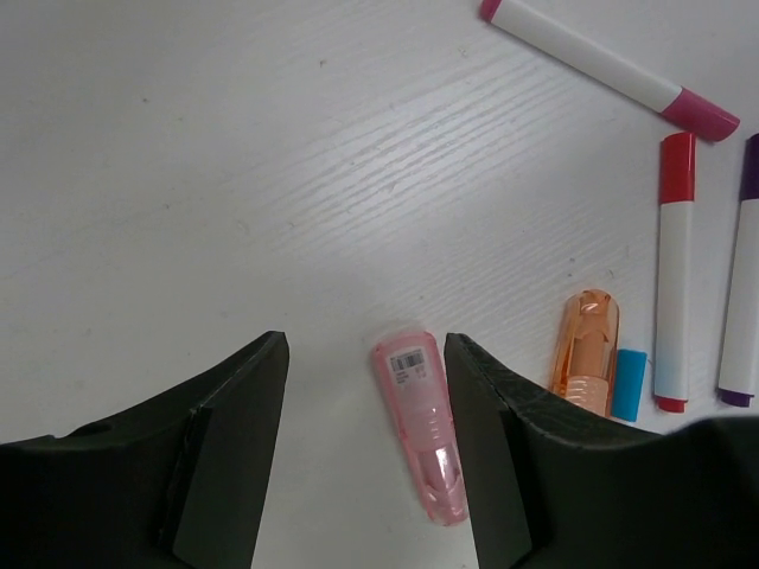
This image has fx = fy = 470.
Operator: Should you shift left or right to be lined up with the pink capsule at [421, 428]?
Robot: Right
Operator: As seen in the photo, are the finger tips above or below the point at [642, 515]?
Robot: Above
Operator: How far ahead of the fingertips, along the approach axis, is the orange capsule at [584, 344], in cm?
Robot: 2.5 cm
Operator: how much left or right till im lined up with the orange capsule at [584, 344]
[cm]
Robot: Right 9.2 cm
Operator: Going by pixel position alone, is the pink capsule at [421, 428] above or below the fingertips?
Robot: Below
